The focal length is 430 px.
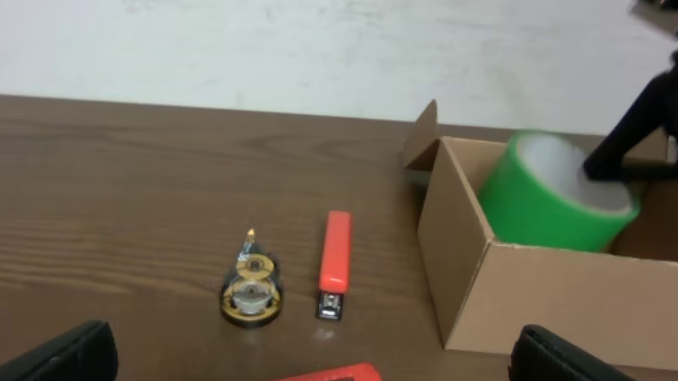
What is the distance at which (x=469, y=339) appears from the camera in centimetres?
29.4

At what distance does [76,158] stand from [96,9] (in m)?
0.20

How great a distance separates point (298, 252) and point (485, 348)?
0.16 m

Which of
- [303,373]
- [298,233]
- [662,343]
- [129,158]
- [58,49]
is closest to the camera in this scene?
[303,373]

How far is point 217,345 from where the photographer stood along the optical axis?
0.918 feet

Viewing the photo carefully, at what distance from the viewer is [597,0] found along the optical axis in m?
0.56

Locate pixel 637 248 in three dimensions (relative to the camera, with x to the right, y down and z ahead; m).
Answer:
(0.265, 0.051, 0.396)

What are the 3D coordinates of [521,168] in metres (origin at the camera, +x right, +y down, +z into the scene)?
(0.118, -0.014, 0.288)

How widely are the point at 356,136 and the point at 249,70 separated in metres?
0.17

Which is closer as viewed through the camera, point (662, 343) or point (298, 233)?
point (662, 343)

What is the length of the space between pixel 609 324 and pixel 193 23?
0.53 meters

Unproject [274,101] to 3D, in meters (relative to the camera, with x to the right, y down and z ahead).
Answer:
(-0.091, -0.125, 0.598)

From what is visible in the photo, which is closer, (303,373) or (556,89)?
(303,373)

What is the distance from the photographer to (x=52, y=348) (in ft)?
0.24

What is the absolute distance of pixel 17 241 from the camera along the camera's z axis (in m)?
0.34

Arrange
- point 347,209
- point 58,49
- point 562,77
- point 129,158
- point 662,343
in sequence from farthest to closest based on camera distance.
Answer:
point 562,77 > point 58,49 > point 129,158 > point 347,209 > point 662,343

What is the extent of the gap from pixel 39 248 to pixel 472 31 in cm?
54.0

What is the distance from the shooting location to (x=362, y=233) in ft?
1.32

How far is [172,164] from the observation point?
46.2cm

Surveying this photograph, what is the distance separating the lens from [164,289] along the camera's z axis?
0.31m

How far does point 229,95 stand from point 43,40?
24.6 cm

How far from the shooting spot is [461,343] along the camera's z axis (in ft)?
0.97

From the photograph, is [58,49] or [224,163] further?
[58,49]
